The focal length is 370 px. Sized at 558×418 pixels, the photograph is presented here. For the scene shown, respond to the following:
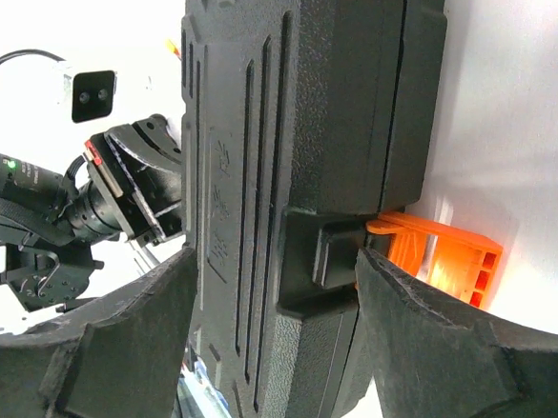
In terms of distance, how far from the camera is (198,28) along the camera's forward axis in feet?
0.64

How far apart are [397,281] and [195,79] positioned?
0.520 ft

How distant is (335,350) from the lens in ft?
0.52

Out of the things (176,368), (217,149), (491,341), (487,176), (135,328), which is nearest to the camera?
(491,341)

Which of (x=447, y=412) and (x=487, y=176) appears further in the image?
(x=487, y=176)

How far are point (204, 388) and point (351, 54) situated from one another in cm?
45.0

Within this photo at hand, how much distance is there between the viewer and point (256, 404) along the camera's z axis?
0.18 meters

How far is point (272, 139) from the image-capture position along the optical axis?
142 mm

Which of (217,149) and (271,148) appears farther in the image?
(217,149)

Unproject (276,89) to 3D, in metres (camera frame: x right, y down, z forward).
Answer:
(-0.001, -0.043, 0.136)

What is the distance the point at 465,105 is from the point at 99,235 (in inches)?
12.76

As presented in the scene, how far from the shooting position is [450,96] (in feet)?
0.48

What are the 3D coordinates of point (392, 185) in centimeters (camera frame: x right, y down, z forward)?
(4.5, -0.9, 14.7)

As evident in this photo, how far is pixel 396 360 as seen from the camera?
9.9 cm

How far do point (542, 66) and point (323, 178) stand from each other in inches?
3.11

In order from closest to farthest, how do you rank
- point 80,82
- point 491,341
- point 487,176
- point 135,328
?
point 491,341, point 135,328, point 487,176, point 80,82

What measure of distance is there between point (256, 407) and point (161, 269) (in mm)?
105

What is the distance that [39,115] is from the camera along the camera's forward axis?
2.240 ft

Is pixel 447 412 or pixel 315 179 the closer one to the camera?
pixel 447 412

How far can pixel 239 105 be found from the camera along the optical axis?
16.2 centimetres

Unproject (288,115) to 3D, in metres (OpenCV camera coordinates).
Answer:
(0.003, -0.033, 0.133)

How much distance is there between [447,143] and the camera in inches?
5.94

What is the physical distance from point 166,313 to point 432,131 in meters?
0.13
